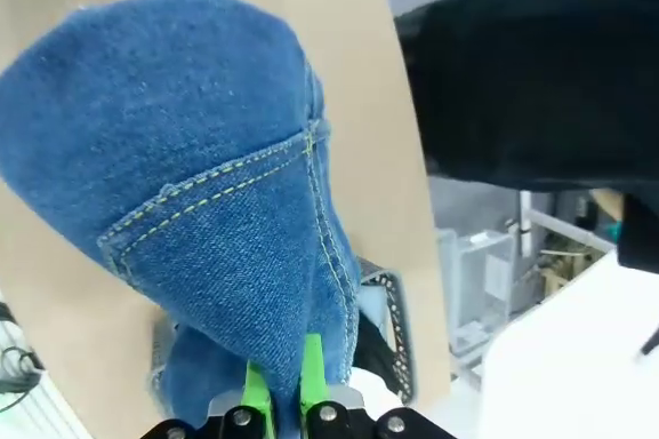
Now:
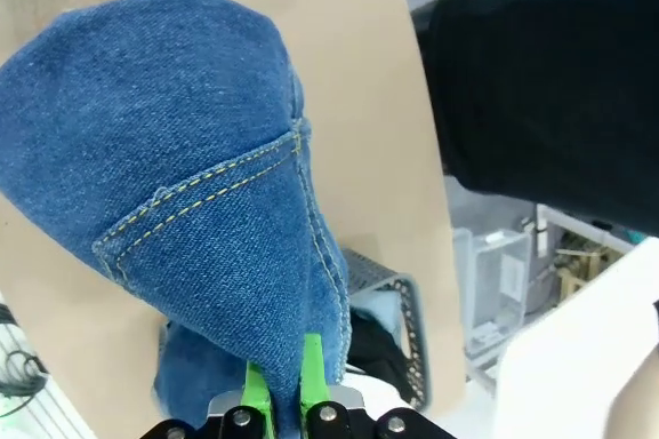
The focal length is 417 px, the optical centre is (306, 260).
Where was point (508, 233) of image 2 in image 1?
[493, 234]
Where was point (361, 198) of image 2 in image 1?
[349, 197]
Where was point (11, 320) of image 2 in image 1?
[8, 317]
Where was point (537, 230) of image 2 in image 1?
[521, 231]
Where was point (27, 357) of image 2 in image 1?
[22, 353]
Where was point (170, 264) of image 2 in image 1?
moved
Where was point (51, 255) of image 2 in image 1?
[50, 252]
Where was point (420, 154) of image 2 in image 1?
[406, 156]
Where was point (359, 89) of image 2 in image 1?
[347, 93]
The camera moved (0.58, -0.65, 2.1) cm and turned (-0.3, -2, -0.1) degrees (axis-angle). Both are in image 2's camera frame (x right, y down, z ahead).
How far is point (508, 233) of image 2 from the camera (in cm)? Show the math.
Same point in image 1: (493, 234)
Lens distortion: too large to triangulate
Depth by eye ≈ 174.3 cm
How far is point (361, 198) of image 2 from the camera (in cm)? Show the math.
Same point in image 1: (349, 197)
Lens distortion: small
Without the rotation = (349, 197) rotated by (0.3, 2, 0.1) degrees = (364, 195)
Shift in x = 364 - 361 = 3 px, too small to triangulate
Depth by eye ≈ 52.4 cm
